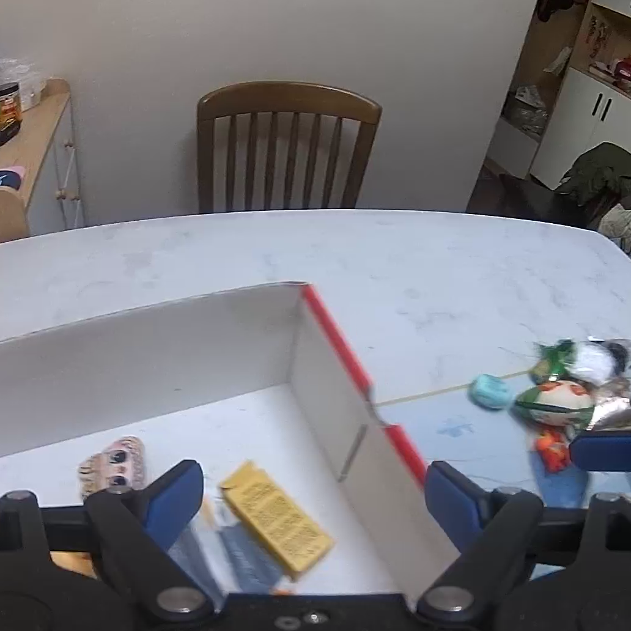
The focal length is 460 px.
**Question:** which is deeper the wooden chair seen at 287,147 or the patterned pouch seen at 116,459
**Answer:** the wooden chair

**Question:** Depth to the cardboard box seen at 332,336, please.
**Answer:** 28.4 centimetres

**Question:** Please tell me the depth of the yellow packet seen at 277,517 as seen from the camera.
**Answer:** 27.2 centimetres

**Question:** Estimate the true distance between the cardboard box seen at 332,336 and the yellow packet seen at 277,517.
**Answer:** 11.8 centimetres

